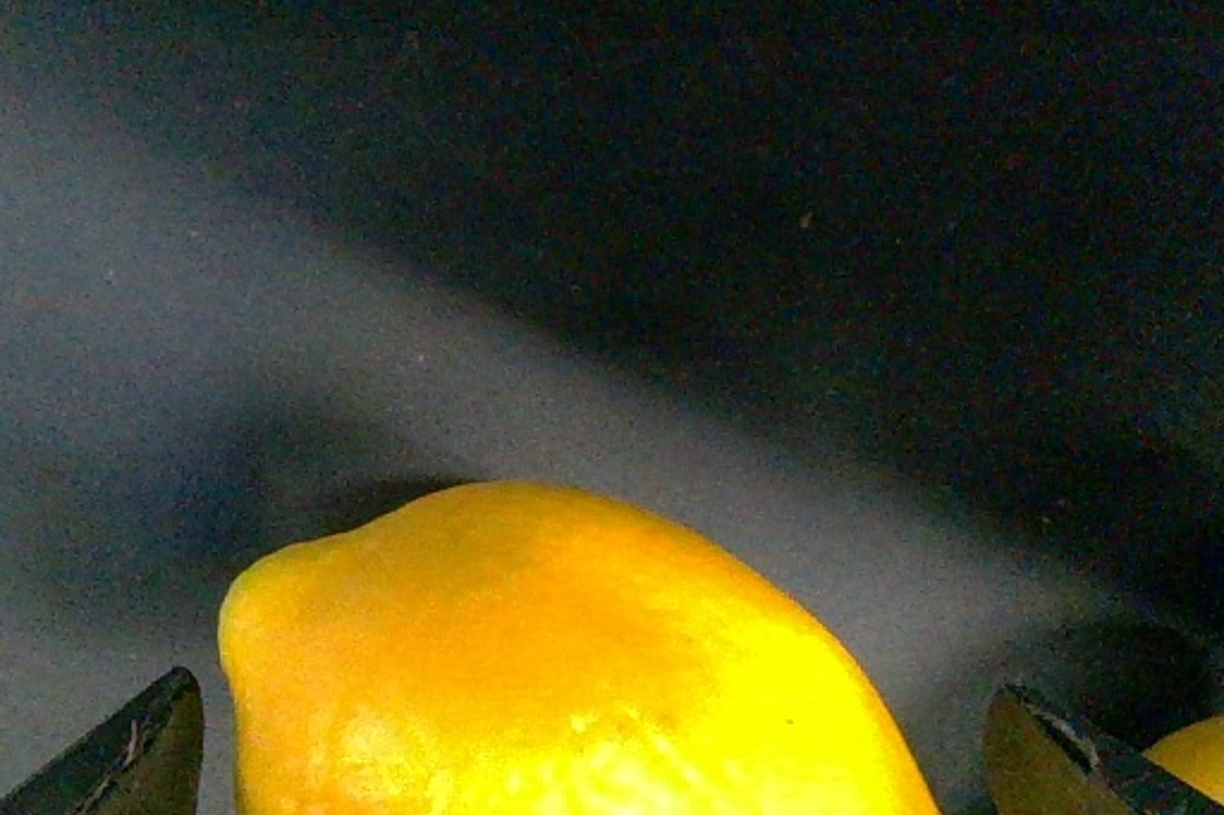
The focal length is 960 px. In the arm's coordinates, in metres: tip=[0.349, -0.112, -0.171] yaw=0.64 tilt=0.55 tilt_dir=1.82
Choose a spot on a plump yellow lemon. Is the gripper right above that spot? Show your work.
Plump yellow lemon: at (586, 749)
Where the gripper would land: (589, 710)
Offset right in the image ~ -0.008 m
Offset up in the image ~ 0.003 m
Image right, in the arm's axes = (cos(yaw), sin(yaw)) = (cos(0.64), sin(0.64)) = (0.802, 0.597)
Image up, in the arm's axes = (-sin(yaw), cos(yaw)) = (-0.597, 0.802)
Move = offset right * image right + offset up * image up = -0.008 * (0.802, 0.597) + 0.003 * (-0.597, 0.802) = (-0.008, -0.002) m
Target = tip + move = (0.349, -0.112) + (-0.008, -0.002) = (0.341, -0.114) m
Length of the move = sqrt((-0.008)**2 + (-0.002)**2) = 0.008 m
Lined up (within 0.02 m)? 0.008 < 0.02, so yes
